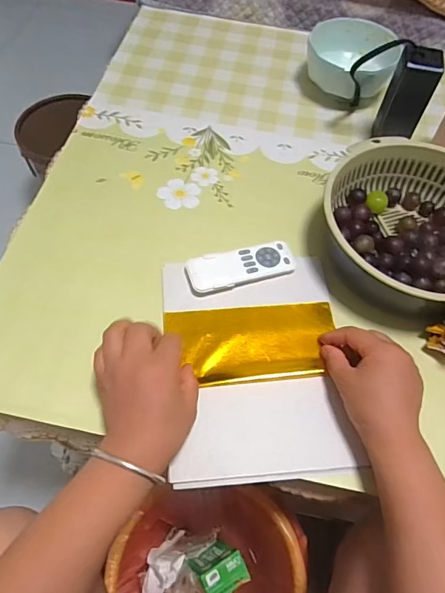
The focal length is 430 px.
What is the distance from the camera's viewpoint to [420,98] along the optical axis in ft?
1.859

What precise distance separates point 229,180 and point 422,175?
25.4 cm

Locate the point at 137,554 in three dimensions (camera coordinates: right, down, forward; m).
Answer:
(-0.118, 0.359, 0.599)

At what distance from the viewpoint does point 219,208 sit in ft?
1.887

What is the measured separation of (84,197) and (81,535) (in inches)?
15.32

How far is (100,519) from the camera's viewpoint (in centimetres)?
33.9

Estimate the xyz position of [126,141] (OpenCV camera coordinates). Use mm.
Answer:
(-140, -225, 631)

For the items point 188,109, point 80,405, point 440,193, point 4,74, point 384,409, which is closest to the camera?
point 384,409

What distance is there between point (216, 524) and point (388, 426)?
1.287 ft

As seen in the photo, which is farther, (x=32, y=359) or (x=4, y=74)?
(x=4, y=74)

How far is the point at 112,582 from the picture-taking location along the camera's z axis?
0.547 m

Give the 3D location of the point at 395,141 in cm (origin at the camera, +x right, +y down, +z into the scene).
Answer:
(21.6, -19.3, 54.1)

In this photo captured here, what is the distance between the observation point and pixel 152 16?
0.813 metres

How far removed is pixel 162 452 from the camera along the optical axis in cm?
36.8

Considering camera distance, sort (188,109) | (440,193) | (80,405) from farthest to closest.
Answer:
(188,109), (440,193), (80,405)

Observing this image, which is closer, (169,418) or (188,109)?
(169,418)

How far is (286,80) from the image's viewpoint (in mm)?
722

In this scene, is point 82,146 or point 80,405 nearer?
point 80,405

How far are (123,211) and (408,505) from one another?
0.443 meters

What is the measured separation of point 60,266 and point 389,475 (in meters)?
0.399

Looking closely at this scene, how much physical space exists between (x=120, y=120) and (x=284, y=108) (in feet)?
0.836

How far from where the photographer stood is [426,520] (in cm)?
33.7

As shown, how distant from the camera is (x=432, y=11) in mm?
1075
